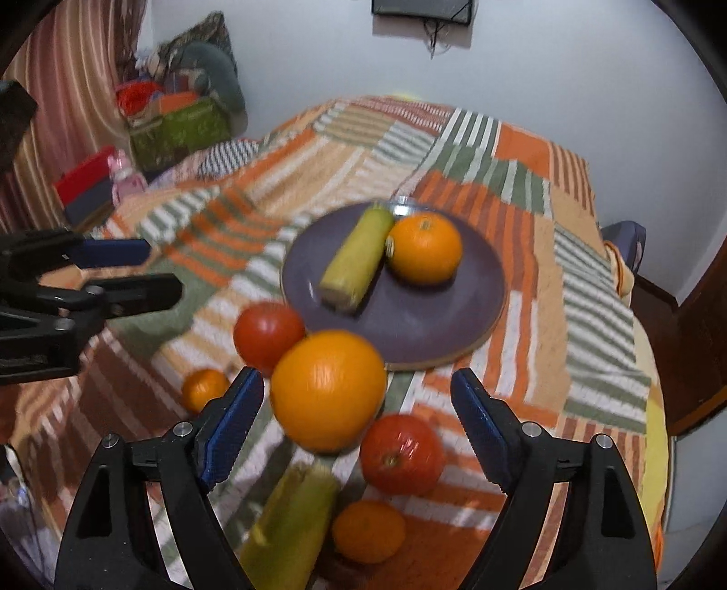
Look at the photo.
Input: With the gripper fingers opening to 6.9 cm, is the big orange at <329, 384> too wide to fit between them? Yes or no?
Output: no
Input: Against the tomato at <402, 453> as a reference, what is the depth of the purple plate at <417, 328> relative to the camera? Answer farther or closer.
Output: farther
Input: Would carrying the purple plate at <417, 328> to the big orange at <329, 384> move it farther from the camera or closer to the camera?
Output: closer
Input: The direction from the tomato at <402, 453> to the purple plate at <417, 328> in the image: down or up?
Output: up
